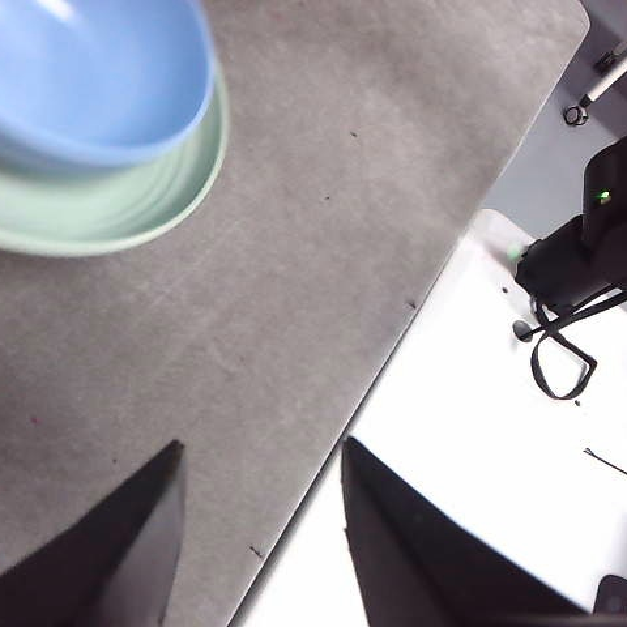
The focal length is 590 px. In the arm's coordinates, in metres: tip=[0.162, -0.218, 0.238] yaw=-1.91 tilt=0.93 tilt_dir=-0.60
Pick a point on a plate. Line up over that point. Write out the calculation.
Plate: at (35, 210)
Going straight down, the gripper lands at: (130, 580)
Offset right in the picture ~ -0.077 m
Offset up in the picture ~ 0.176 m
Picture right, in the arm's axes = (cos(yaw), sin(yaw)) = (cos(-1.91), sin(-1.91)) = (-0.333, -0.943)
Picture up, in the arm's axes = (-sin(yaw), cos(yaw)) = (0.943, -0.333)
Move = offset right * picture right + offset up * picture up = -0.077 * (-0.333, -0.943) + 0.176 * (0.943, -0.333) = (0.192, 0.014) m
Goal = tip + move = (0.162, -0.218) + (0.192, 0.014) = (0.354, -0.204) m
Distance to move = sqrt(0.192**2 + 0.014**2) = 0.193 m
Lined up to begin with (within 0.02 m)? 0.193 >= 0.02, so no
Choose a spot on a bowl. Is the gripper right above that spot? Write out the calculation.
Bowl: at (48, 72)
Going straight down, the gripper lands at: (130, 580)
Offset right in the picture ~ -0.084 m
Offset up in the picture ~ 0.253 m
Picture right, in the arm's axes = (cos(yaw), sin(yaw)) = (cos(-1.91), sin(-1.91)) = (-0.333, -0.943)
Picture up, in the arm's axes = (-sin(yaw), cos(yaw)) = (0.943, -0.333)
Move = offset right * picture right + offset up * picture up = -0.084 * (-0.333, -0.943) + 0.253 * (0.943, -0.333) = (0.267, -0.005) m
Goal = tip + move = (0.162, -0.218) + (0.267, -0.005) = (0.429, -0.223) m
Distance to move = sqrt(0.267**2 + (-0.005)**2) = 0.267 m
Lined up (within 0.02 m)? 0.267 >= 0.02, so no
